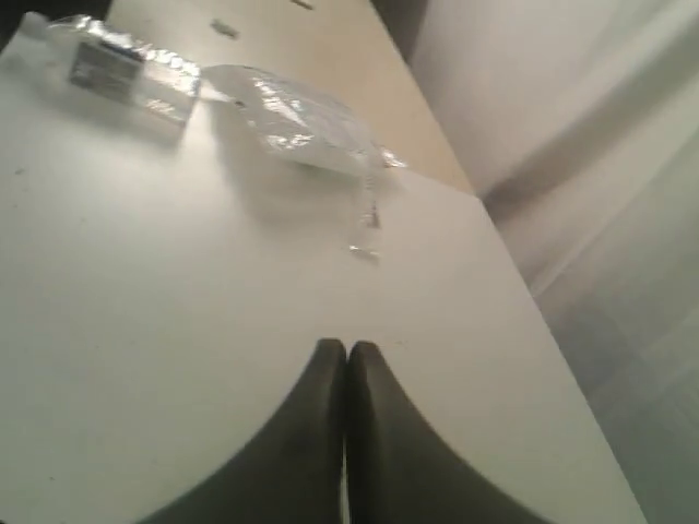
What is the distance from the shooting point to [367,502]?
68mm

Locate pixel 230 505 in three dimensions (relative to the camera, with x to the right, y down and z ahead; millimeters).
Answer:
(-13, 30, 60)

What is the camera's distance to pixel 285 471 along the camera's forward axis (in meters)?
0.07

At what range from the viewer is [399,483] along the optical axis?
2.65 inches

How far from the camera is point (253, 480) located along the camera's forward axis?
0.07 m

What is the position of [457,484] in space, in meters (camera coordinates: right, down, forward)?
(0.014, 0.031, 0.068)

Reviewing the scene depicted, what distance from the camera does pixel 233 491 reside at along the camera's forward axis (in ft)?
0.21

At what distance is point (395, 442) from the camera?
0.08 meters

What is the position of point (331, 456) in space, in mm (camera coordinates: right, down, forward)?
(-2, 31, 76)

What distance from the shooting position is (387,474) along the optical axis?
0.228 feet

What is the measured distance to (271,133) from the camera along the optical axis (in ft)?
1.89

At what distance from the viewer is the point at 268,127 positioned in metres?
0.58
